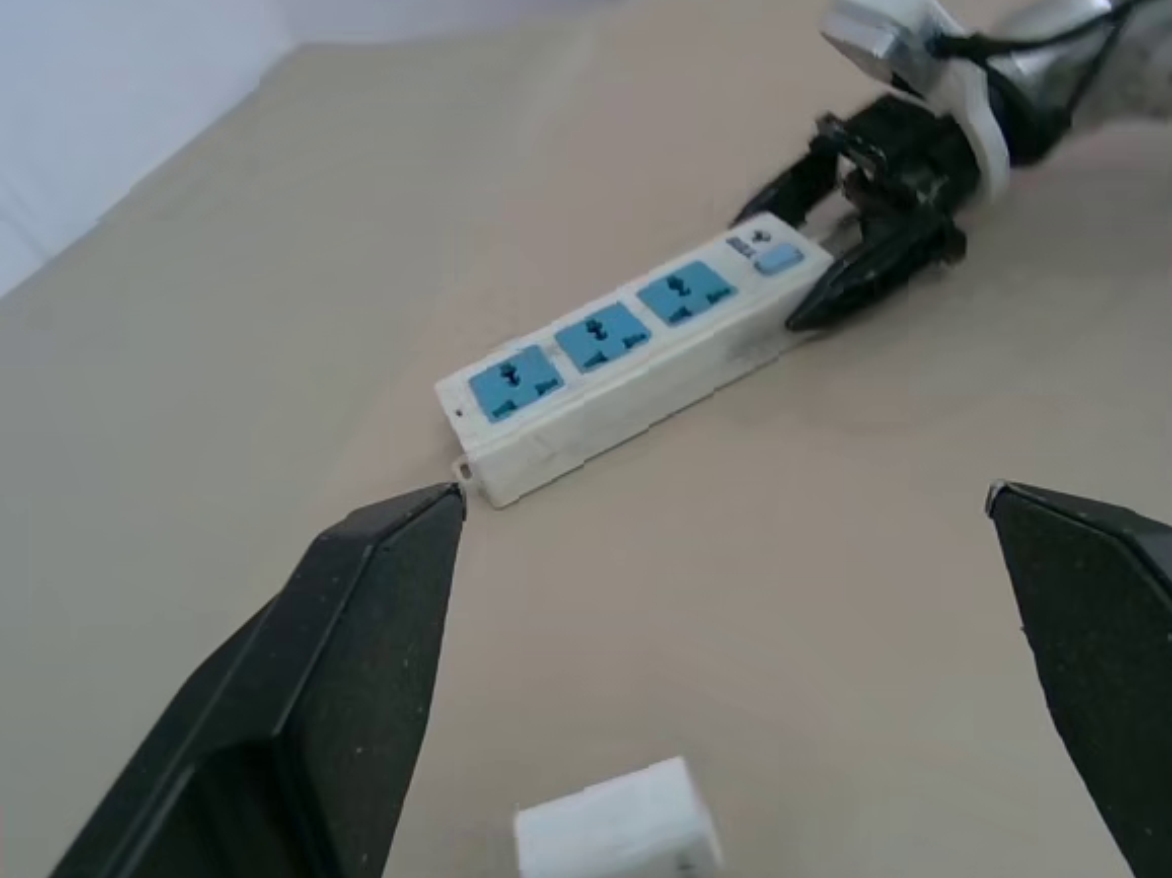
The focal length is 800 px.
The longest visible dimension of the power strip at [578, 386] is 18 centimetres.
